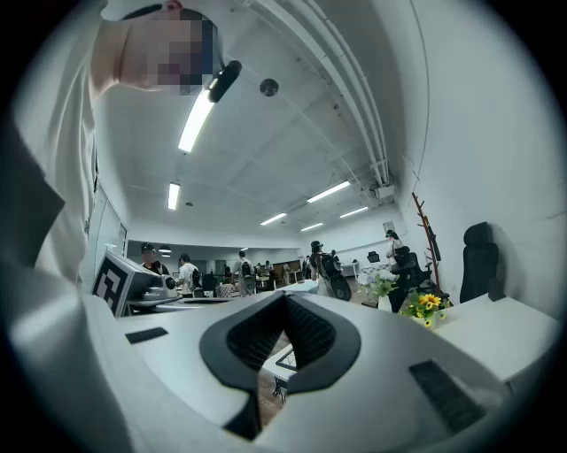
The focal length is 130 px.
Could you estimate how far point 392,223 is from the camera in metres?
4.98

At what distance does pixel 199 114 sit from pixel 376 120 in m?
2.17

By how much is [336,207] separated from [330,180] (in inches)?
81.60

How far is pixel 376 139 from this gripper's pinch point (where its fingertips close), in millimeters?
2453

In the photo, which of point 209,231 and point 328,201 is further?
point 328,201

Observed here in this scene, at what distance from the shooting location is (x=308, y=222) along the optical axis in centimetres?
643.0

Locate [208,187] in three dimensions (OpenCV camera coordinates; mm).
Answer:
(-2303, -1111, 3666)

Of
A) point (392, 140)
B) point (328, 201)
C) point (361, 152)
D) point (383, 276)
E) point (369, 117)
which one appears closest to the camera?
point (383, 276)

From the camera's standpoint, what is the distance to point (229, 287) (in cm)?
359.9

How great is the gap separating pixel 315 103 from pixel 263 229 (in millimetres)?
4874

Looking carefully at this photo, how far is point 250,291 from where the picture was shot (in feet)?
12.12

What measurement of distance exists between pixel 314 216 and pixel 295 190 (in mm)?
2241

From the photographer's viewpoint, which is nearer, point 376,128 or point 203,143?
point 376,128

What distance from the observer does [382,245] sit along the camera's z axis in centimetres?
519.0

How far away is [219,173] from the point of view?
10.682 ft

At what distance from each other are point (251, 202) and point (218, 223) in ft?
4.85

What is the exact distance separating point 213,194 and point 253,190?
1336mm

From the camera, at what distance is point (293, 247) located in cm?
631.7

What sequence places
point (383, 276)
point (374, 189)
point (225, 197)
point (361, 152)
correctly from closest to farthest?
point (383, 276)
point (361, 152)
point (374, 189)
point (225, 197)

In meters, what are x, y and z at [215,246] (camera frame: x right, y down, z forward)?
(-2.491, 0.825, 4.490)

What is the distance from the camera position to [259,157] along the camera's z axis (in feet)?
9.83

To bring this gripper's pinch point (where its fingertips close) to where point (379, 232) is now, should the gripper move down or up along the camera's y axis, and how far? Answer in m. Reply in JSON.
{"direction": "down", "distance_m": 0.335}

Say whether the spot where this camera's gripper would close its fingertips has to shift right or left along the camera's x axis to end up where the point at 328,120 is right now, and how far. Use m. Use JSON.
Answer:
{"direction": "right", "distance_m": 0.876}

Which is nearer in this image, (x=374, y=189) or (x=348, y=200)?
(x=374, y=189)

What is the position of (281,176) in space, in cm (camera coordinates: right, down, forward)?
(-9.7, -138.3, 378.3)

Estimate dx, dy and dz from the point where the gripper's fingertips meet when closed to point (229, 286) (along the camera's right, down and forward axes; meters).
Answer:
(-1.641, 1.837, 3.544)

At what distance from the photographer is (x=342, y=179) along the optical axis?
406.2 centimetres
